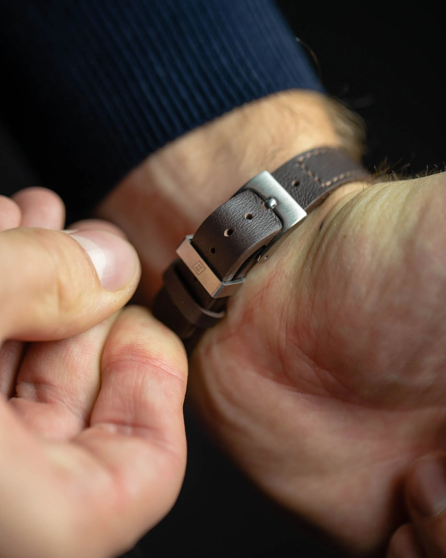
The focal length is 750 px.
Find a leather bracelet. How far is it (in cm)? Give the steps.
Pixel: (244, 238)
Endpoints: (159, 319), (337, 149)
Span in the image = sqrt((337 - 159)^2 + (319 - 149)^2) = 246 px
Physical span ≈ 7.1 cm
Distance from the camera = focal length * physical span / span in the image = 750 * 7.1 / 246 = 21.6 cm
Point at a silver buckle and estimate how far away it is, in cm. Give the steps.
Pixel: (279, 207)
Endpoints: (266, 171), (283, 240)
Span in the image = sqrt((283 - 266)^2 + (240 - 171)^2) = 71 px
Physical span ≈ 2.1 cm
Distance from the camera = focal length * physical span / span in the image = 750 * 2.1 / 71 = 22.2 cm
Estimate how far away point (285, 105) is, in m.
0.26
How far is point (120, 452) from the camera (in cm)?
17.6
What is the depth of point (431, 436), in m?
0.23
